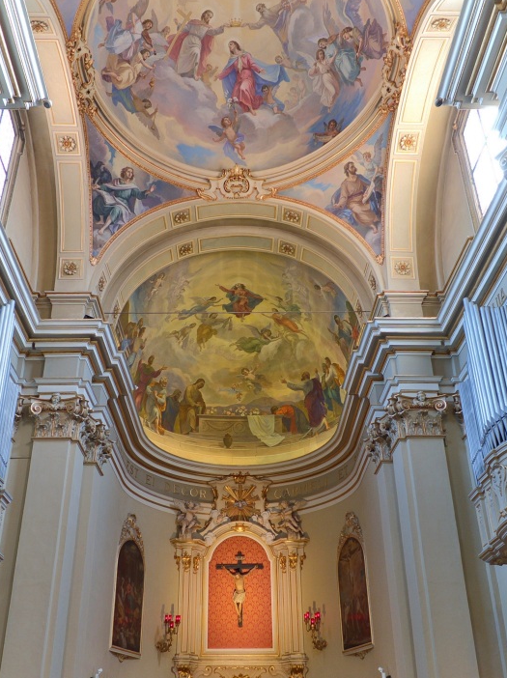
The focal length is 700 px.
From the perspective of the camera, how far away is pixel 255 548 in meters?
20.1

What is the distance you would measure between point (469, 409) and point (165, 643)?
1055 centimetres

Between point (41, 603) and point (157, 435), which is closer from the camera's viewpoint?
point (41, 603)

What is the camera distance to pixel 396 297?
615 inches

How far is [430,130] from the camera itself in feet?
51.4

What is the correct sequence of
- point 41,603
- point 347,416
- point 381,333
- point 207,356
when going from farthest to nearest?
point 207,356 → point 347,416 → point 381,333 → point 41,603

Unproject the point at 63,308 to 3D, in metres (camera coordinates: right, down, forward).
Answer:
(-4.21, -0.66, 15.54)

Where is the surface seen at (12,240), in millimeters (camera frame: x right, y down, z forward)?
(-4854, -1956, 14215)

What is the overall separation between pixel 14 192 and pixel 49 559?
735cm

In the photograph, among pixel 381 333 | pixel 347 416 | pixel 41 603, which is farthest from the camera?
pixel 347 416

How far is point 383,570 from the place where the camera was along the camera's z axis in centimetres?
1561

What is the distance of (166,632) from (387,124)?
541 inches

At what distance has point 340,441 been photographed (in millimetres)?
18725

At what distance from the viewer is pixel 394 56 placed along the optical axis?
15.1 m

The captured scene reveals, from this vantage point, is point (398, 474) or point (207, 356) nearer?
point (398, 474)

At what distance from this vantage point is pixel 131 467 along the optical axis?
18710 millimetres

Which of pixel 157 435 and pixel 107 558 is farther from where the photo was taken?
pixel 157 435

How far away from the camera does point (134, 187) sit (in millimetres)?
16967

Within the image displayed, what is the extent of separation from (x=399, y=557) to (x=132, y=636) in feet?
24.3

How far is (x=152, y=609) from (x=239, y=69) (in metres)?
13.6

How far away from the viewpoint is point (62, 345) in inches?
585

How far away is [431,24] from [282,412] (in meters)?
11.5

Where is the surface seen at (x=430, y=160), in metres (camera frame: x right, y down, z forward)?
(3.89, -3.90, 15.91)
